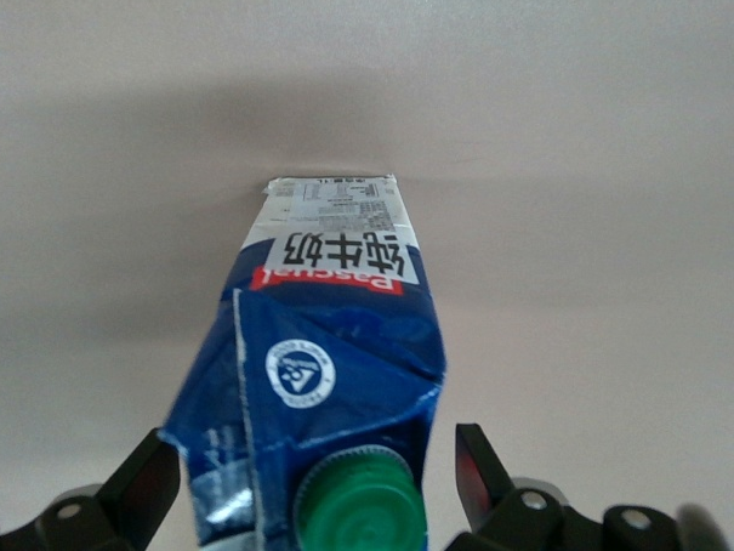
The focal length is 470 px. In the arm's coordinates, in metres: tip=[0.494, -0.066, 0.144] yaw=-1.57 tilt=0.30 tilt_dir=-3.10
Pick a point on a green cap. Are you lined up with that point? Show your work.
Green cap: at (358, 503)
Going straight down, the gripper lands at: (325, 262)
Offset right in the image ~ 0.012 m
Offset up in the image ~ 0.026 m, ignoring height (the point only appears below the landing spot because of the viewpoint)
Image right, in the arm's axes = (cos(yaw), sin(yaw)) = (cos(-1.57), sin(-1.57)) = (0.001, -1.000)
Image up, in the arm's axes = (-sin(yaw), cos(yaw)) = (1.000, 0.001)
Move = offset right * image right + offset up * image up = 0.012 * (0.001, -1.000) + 0.026 * (1.000, 0.001) = (0.026, -0.012) m
New position = tip + move = (0.494, -0.066) + (0.026, -0.012) = (0.520, -0.078) m
Length of the move = sqrt(0.026**2 + (-0.012)**2) = 0.029 m
Lined up (within 0.02 m)? 0.029 >= 0.02, so no
